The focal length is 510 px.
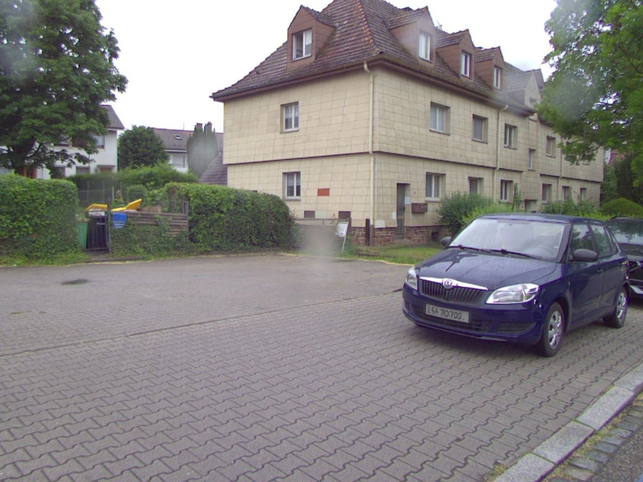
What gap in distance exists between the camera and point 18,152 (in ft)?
89.5

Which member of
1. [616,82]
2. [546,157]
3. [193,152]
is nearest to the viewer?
[616,82]

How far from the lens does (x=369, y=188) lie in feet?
59.3

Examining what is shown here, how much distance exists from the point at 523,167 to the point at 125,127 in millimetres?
38835

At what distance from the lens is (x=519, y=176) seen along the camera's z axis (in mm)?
27547

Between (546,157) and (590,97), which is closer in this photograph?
(590,97)

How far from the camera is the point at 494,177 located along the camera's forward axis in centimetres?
2517

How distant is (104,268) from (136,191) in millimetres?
11423

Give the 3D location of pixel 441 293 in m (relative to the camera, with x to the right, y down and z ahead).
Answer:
(1.28, 0.55, 5.81)

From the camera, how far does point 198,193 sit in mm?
15470

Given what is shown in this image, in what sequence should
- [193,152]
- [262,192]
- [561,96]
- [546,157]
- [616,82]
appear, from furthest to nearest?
[193,152], [546,157], [262,192], [561,96], [616,82]

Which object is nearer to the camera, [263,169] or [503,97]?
[263,169]

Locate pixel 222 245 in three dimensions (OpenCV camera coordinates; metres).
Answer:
(-3.15, 0.15, 15.91)

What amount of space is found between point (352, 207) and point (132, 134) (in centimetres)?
3806

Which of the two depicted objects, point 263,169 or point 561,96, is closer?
point 561,96

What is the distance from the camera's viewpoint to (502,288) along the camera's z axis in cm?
554

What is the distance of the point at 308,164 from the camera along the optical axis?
777 inches

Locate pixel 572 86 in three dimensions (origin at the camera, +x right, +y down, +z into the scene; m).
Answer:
(6.46, -3.89, 14.26)

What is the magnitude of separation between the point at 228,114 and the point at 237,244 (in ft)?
27.1

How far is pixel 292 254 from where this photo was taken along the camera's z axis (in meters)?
16.4

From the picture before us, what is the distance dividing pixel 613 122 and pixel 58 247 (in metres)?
14.1

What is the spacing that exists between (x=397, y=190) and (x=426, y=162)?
2289 millimetres

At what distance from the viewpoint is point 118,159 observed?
50.3m
